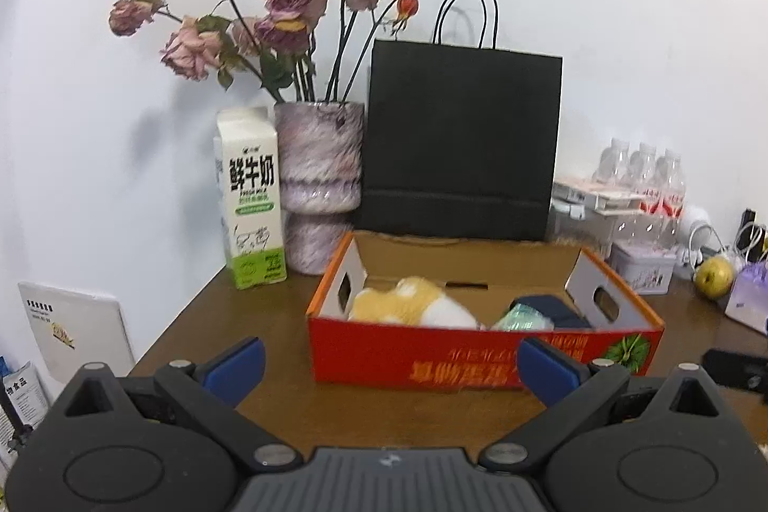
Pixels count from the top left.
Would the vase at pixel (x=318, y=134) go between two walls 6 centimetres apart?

No.

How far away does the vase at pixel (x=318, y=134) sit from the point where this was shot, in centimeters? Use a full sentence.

The picture puts the vase at pixel (x=318, y=134) at a depth of 47.9 centimetres.

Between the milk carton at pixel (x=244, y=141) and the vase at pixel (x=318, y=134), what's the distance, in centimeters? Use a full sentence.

Taking depth into account, the milk carton at pixel (x=244, y=141) and the vase at pixel (x=318, y=134) are 9.3 centimetres apart.

